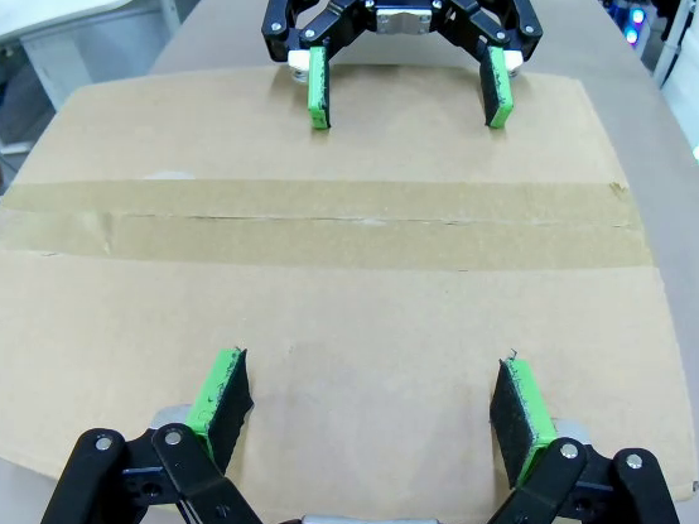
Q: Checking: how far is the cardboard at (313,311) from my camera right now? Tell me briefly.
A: Relative to the camera, the cardboard at (313,311) sits at a depth of 17.6 cm.
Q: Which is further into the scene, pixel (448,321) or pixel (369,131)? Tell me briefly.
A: When pixel (448,321) and pixel (369,131) are compared by camera distance, the farther is pixel (369,131).
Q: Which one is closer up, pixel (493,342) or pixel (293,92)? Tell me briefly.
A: Measured from the camera, the closer of pixel (493,342) and pixel (293,92) is pixel (493,342).
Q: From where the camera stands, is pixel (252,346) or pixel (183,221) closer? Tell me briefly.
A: Weighing pixel (252,346) against pixel (183,221) for camera distance, the nearer is pixel (252,346).
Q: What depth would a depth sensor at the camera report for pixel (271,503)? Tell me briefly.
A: In this image, the depth of pixel (271,503) is roughly 13.7 cm.
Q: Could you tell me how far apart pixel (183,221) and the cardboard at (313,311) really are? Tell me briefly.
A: The Euclidean distance from pixel (183,221) to the cardboard at (313,311) measures 7.9 cm.
